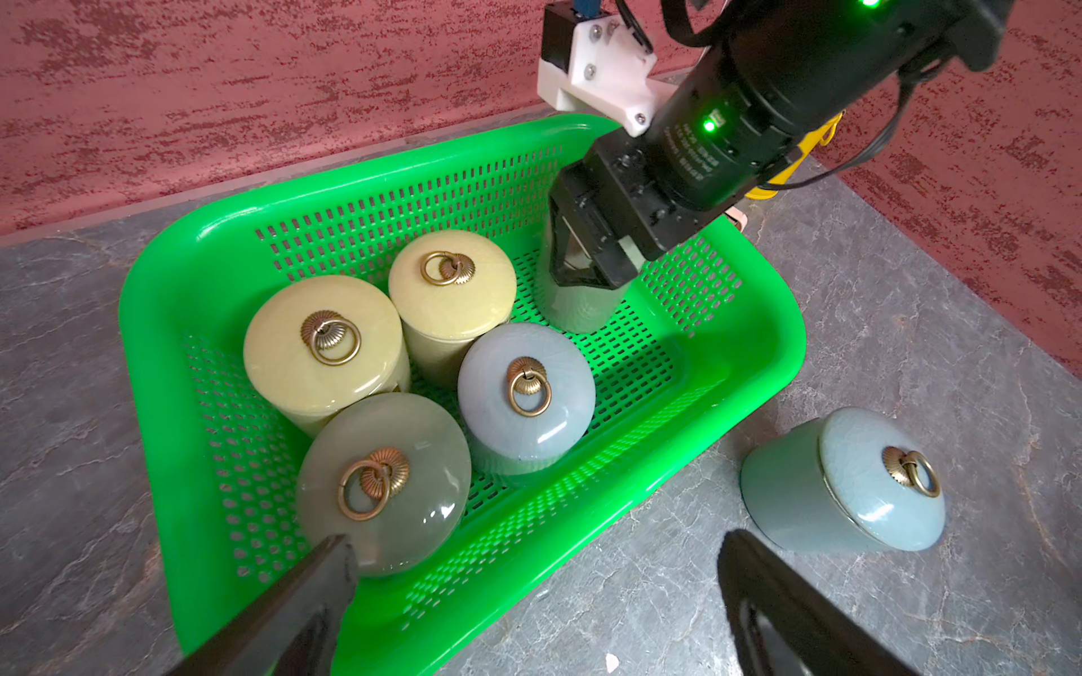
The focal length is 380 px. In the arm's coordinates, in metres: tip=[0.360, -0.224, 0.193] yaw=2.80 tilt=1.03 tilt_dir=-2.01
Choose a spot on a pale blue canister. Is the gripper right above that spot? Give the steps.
Pale blue canister: at (528, 403)
Where the gripper would land: (505, 565)
Error right in the image ≈ 0.010 m
Error up in the image ≈ 0.074 m
Image right, in the arm's axes = (cos(yaw), sin(yaw)) = (cos(2.80), sin(2.80)) = (-0.942, 0.335)
Image up, in the arm's axes = (-sin(yaw), cos(yaw)) = (-0.335, -0.942)
Move = error right × image right + error up × image up = 0.010 × (-0.942, 0.335) + 0.074 × (-0.335, -0.942) = (-0.034, -0.066) m
Goal = tip + move = (0.360, -0.224) + (-0.034, -0.066) = (0.326, -0.290) m
Distance to move = √((-0.034)² + (-0.066)²) = 0.074 m
Lined up (within 0.02 m)? 0.074 ≥ 0.02, so no
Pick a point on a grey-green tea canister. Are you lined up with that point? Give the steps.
Grey-green tea canister: at (577, 310)
Where the gripper would land: (505, 565)
Error right in the image ≈ 0.058 m
Error up in the image ≈ 0.175 m
Image right, in the arm's axes = (cos(yaw), sin(yaw)) = (cos(2.80), sin(2.80)) = (-0.942, 0.335)
Image up, in the arm's axes = (-sin(yaw), cos(yaw)) = (-0.335, -0.942)
Move = error right × image right + error up × image up = 0.058 × (-0.942, 0.335) + 0.175 × (-0.335, -0.942) = (-0.113, -0.145) m
Goal = tip + move = (0.360, -0.224) + (-0.113, -0.145) = (0.247, -0.369) m
Distance to move = √((-0.113)² + (-0.145)²) = 0.184 m
Lined up (within 0.02 m)? 0.184 ≥ 0.02, so no
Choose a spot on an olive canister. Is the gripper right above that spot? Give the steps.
Olive canister: at (382, 485)
Where the gripper would land: (505, 565)
Error right in the image ≈ -0.058 m
Error up in the image ≈ 0.030 m
Image right, in the arm's axes = (cos(yaw), sin(yaw)) = (cos(2.80), sin(2.80)) = (-0.942, 0.335)
Image up, in the arm's axes = (-sin(yaw), cos(yaw)) = (-0.335, -0.942)
Move = error right × image right + error up × image up = -0.058 × (-0.942, 0.335) + 0.030 × (-0.335, -0.942) = (0.045, -0.048) m
Goal = tip + move = (0.360, -0.224) + (0.045, -0.048) = (0.405, -0.272) m
Distance to move = √(0.045² + (-0.048)²) = 0.066 m
Lined up (within 0.02 m)? 0.066 ≥ 0.02, so no
